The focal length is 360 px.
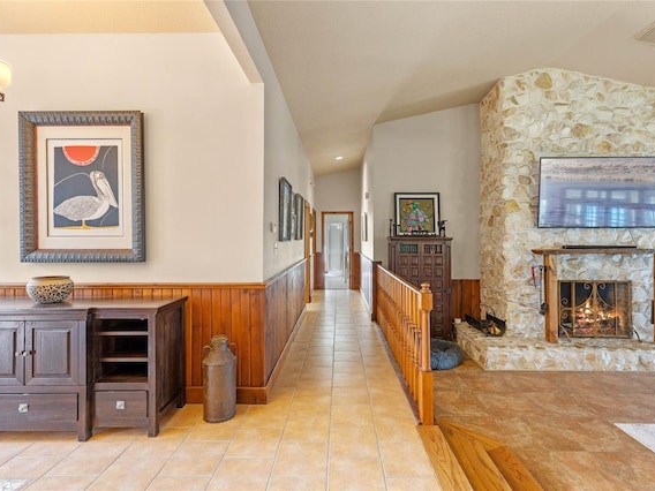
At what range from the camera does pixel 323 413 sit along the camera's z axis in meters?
2.65

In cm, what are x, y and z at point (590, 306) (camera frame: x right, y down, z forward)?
(326, 75, 430)

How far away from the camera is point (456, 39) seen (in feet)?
10.9

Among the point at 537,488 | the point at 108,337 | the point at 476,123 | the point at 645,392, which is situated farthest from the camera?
the point at 476,123

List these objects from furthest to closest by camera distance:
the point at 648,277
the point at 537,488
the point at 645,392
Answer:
the point at 648,277
the point at 645,392
the point at 537,488

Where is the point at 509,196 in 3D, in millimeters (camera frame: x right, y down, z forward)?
(2271, -611, 4376)

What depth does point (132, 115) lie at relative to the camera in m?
2.76

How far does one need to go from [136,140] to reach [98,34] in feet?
2.86

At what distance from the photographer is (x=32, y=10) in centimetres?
253

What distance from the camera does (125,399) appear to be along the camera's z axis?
235cm

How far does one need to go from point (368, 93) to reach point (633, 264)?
12.6ft

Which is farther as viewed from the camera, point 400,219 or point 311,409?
point 400,219

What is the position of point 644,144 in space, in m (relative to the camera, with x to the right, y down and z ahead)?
(3.88, -1.23, 4.24)

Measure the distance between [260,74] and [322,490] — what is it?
9.01 ft

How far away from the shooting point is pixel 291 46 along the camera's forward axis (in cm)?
311

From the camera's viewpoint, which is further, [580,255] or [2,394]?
[580,255]

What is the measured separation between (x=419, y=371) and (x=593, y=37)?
12.3ft

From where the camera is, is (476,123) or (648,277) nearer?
(648,277)

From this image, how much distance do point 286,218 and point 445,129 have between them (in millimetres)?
3059

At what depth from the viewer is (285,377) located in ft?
11.1

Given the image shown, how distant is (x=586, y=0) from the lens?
9.54ft

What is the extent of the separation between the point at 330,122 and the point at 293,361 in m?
3.34

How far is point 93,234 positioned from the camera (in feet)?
9.27
